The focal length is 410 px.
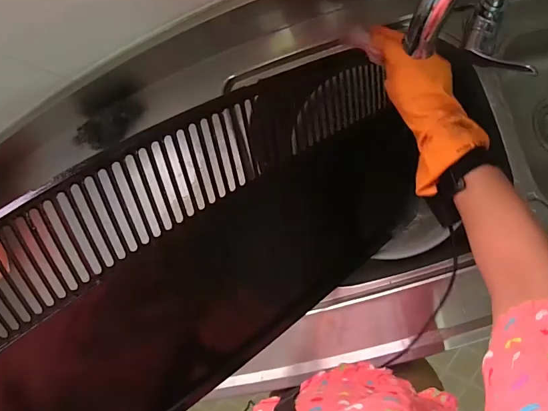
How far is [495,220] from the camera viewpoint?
1.122 ft

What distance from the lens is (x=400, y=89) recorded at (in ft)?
1.400

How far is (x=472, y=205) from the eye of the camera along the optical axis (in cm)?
37.3

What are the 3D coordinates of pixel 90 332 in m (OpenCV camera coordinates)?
(-0.233, 0.157, 0.464)

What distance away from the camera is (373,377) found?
50.4cm

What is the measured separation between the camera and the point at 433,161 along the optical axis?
0.400 meters

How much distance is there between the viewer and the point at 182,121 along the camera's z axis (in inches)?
13.92

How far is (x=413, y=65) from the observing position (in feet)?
1.362

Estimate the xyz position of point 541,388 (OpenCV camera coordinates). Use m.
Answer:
(0.167, 0.108, 0.195)

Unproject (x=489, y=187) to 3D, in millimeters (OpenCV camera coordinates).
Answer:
(207, -22, 357)

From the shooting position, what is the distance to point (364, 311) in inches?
21.78

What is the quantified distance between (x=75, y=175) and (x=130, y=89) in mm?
354

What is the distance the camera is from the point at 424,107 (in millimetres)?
410
